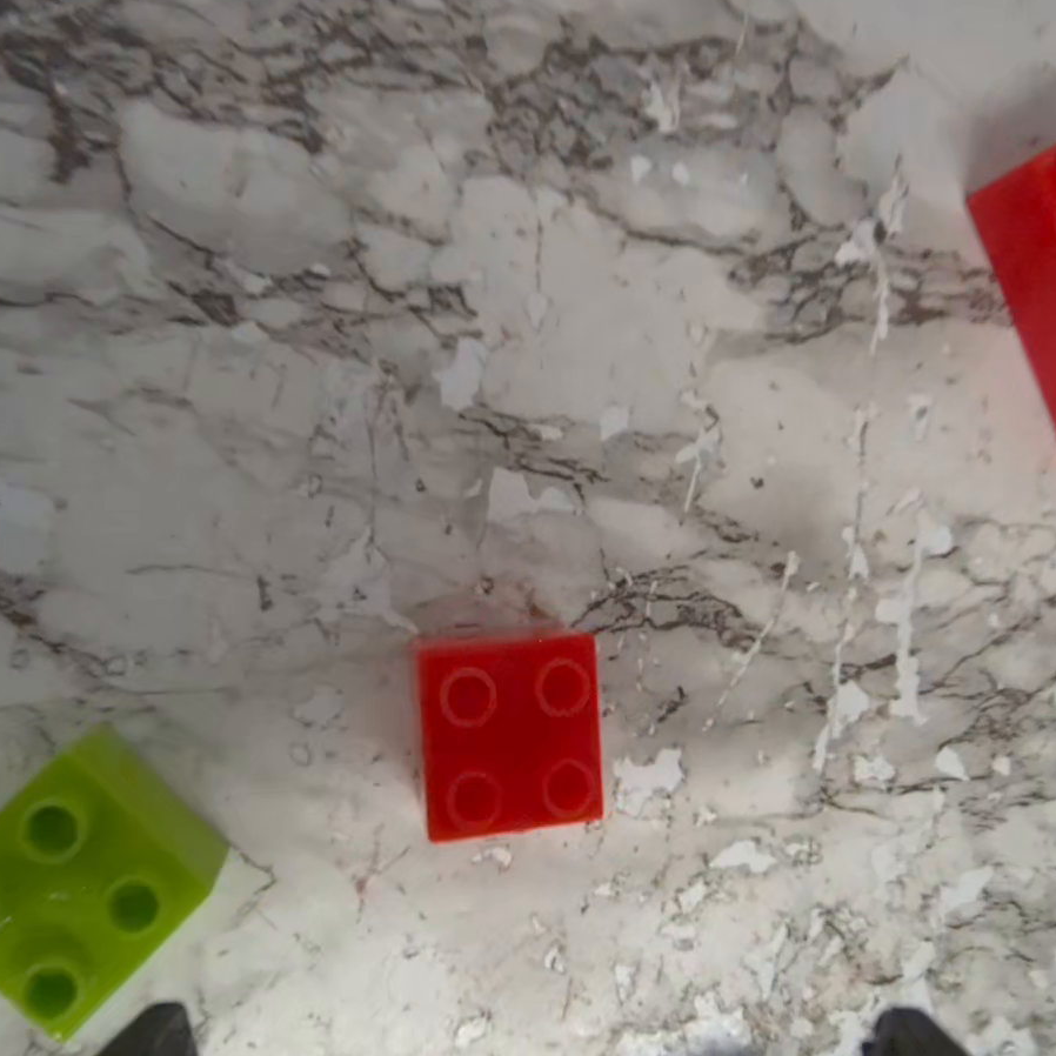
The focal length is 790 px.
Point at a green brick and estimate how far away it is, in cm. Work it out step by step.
Location: (55, 902)
Edge pixels: (1, 810), (149, 958)
Span in the image = √((149 - 1)² + (958 - 810)²) = 209 px
True span ≈ 3.1 cm
Depth = focal length · true span / span in the image = 790 · 3.1 / 209 = 11.7 cm
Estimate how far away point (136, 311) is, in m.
0.141
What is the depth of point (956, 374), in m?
0.179
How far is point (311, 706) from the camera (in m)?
0.150
